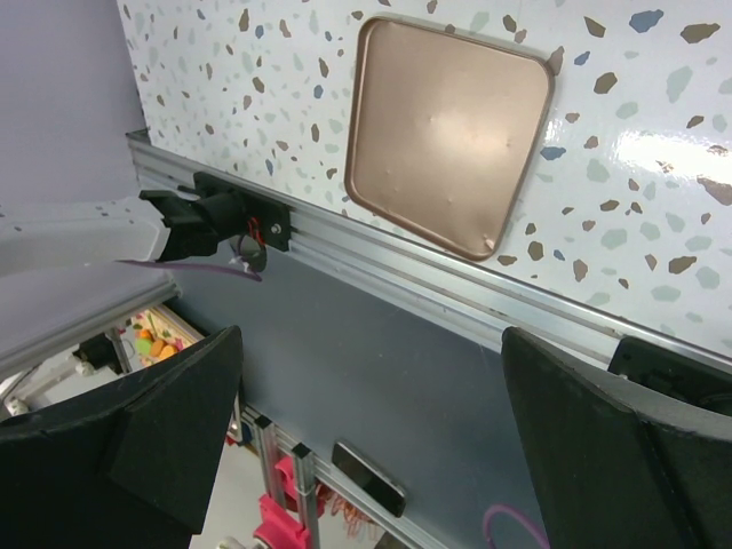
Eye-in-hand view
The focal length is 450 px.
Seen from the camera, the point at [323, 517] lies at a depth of 1.00 m.
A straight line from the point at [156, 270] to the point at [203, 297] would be 0.13 m long.
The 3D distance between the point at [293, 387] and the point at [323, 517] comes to 0.40 m.
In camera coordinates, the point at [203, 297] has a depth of 0.87 m.
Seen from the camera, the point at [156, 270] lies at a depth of 0.91 m.
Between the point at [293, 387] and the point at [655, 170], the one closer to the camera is the point at [655, 170].
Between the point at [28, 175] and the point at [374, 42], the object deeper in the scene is the point at [28, 175].
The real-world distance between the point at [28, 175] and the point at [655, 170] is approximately 0.81 m.
